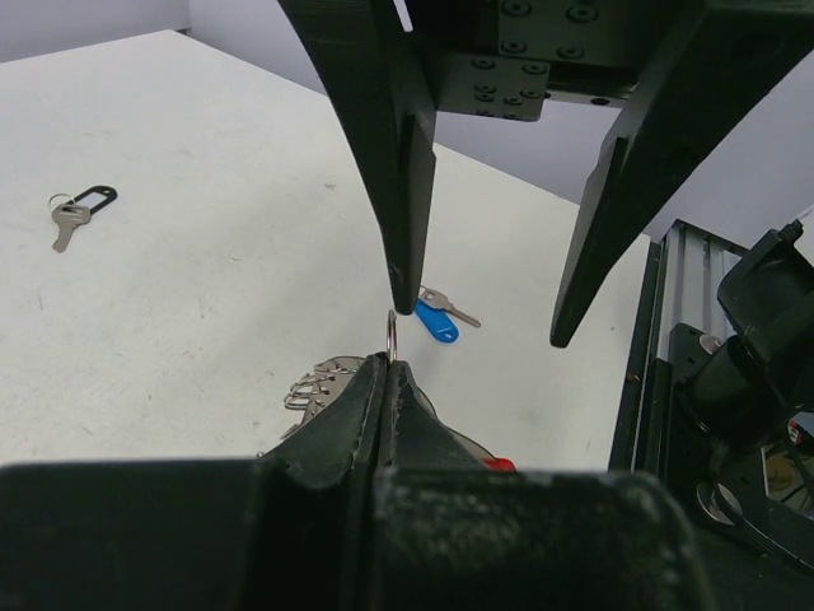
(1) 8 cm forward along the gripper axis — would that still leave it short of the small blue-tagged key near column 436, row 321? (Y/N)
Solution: Y
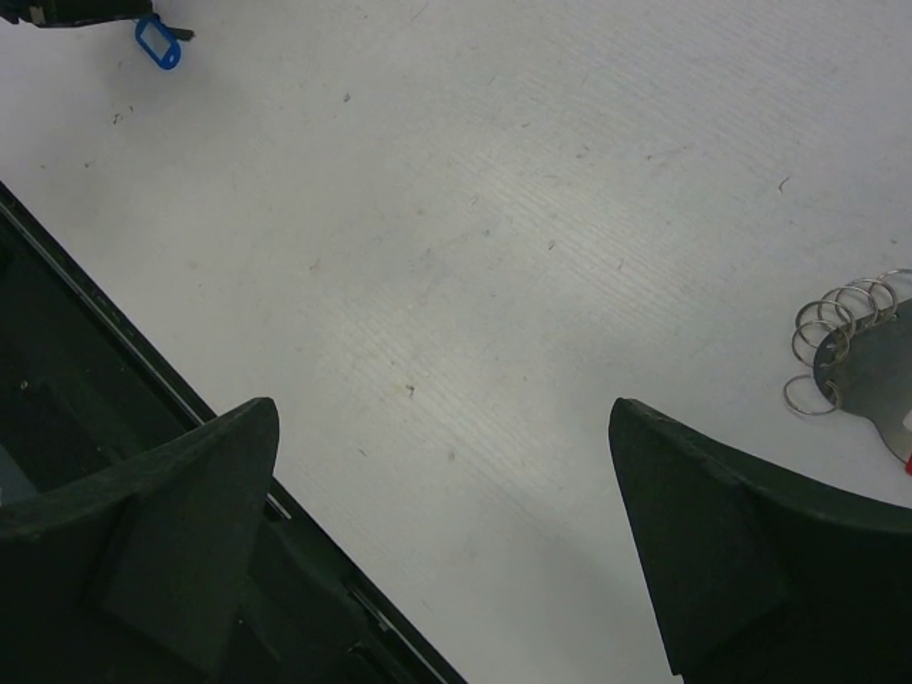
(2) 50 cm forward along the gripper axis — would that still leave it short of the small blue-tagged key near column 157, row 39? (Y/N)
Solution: N
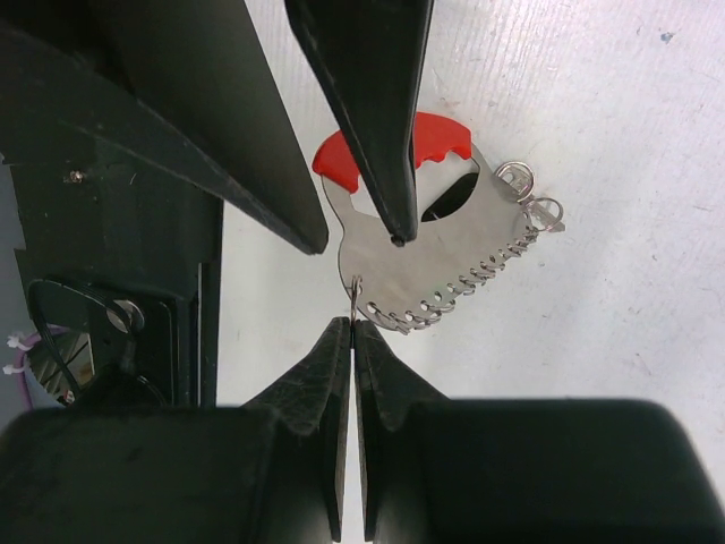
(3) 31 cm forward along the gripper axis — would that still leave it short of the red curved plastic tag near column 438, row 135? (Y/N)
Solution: N
